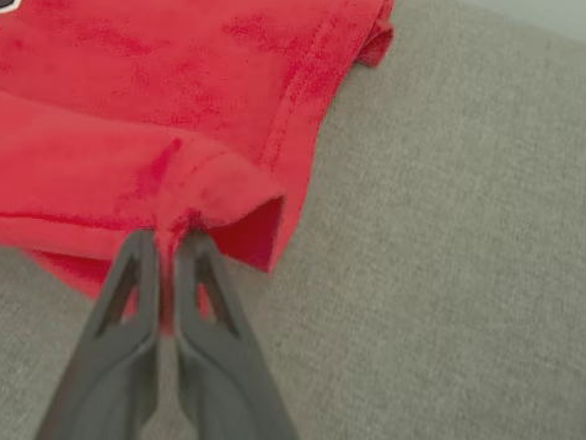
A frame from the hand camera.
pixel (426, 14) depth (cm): 29.6
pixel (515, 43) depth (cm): 29.5
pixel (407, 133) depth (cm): 24.8
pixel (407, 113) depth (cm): 25.4
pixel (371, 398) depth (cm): 19.1
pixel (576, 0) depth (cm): 41.0
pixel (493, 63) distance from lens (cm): 28.3
